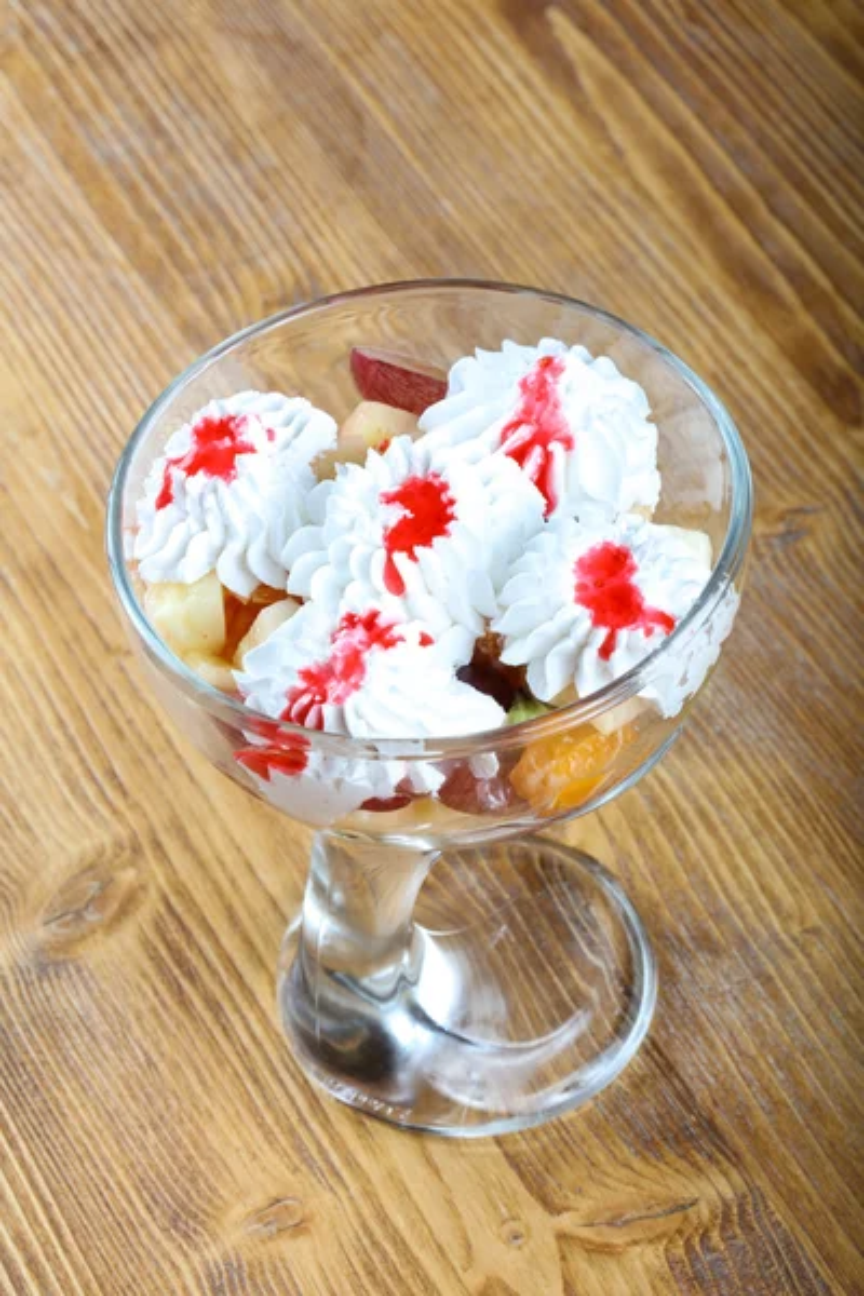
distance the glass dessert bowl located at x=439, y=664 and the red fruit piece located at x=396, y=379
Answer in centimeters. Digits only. 7.9
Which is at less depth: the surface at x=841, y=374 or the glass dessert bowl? glass dessert bowl
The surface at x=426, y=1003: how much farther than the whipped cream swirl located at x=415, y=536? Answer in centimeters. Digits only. 8.9
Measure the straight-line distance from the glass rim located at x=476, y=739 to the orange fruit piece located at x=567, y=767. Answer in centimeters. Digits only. 2.5
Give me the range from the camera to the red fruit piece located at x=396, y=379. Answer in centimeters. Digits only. 53.2
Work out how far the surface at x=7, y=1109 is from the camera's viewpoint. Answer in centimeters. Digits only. 54.3
